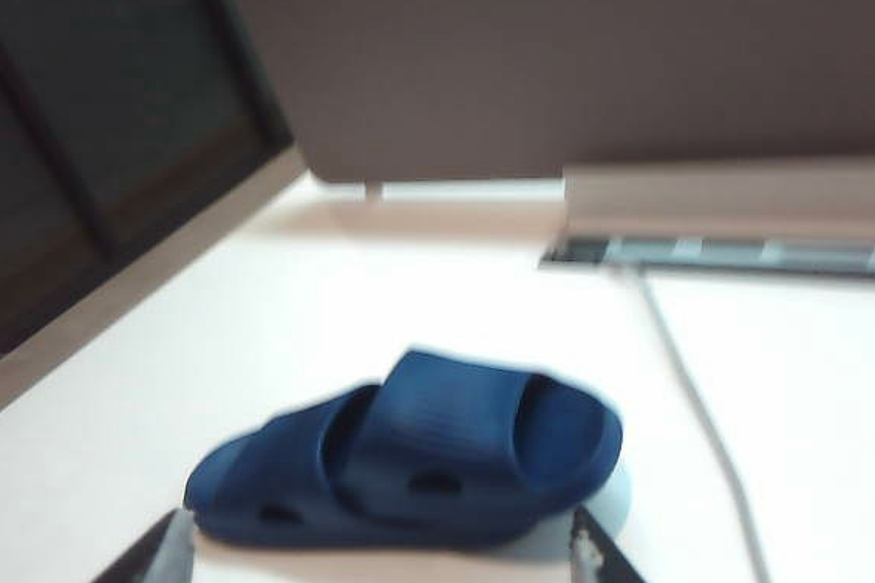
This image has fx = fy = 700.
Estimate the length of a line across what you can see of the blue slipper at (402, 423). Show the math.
Actual size ≈ 12.3 cm
Endpoints: (402, 357), (402, 545)
Size in pixels = 545 - 357 = 188 px
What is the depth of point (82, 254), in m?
2.969
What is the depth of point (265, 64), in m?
0.912
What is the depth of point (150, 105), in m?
3.218
